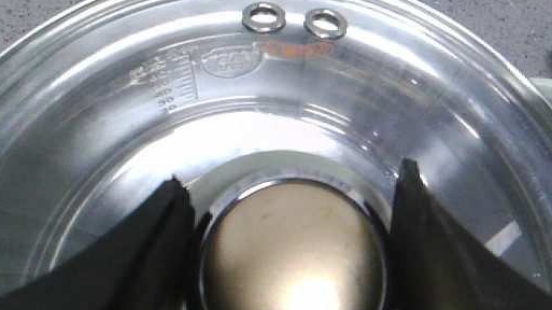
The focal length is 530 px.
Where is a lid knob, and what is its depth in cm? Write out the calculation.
Location: (289, 286)
Edge pixels: (200, 291), (385, 261)
Apparent size = sqrt((385 - 200)**2 + (291 - 261)**2) = 187 px
True size ~ 3.7 cm
Distance = focal length * true size / apparent size = 530 * 3.7 / 187 = 10.5 cm
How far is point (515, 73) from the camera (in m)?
0.203
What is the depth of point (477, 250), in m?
0.090
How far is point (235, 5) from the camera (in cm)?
20.5
